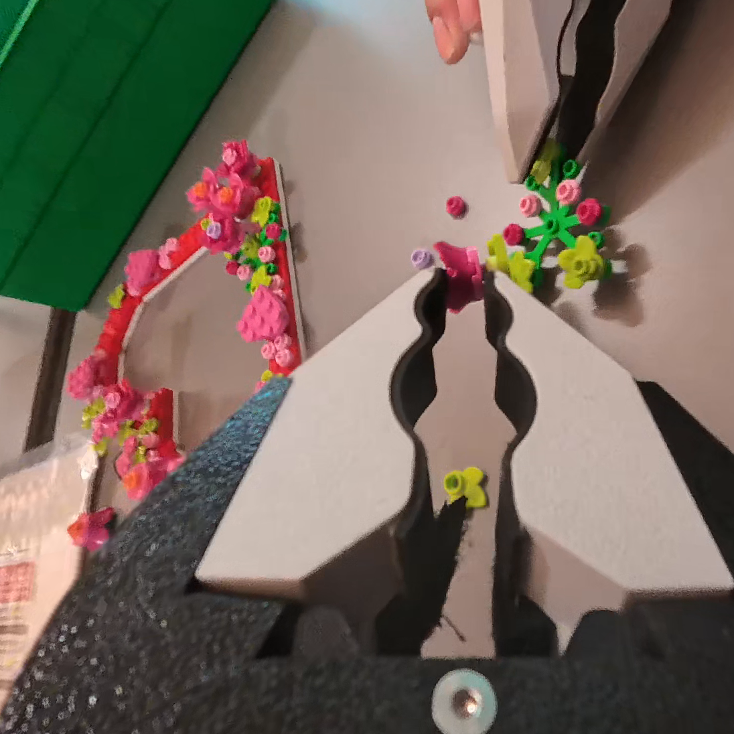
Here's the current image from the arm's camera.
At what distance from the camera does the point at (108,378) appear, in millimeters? 350 mm
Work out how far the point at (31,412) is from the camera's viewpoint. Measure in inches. 17.2 in
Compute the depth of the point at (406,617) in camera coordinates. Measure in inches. 6.9 in
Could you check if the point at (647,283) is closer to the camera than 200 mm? yes
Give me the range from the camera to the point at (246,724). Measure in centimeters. 5.3 cm
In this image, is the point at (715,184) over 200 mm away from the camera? no
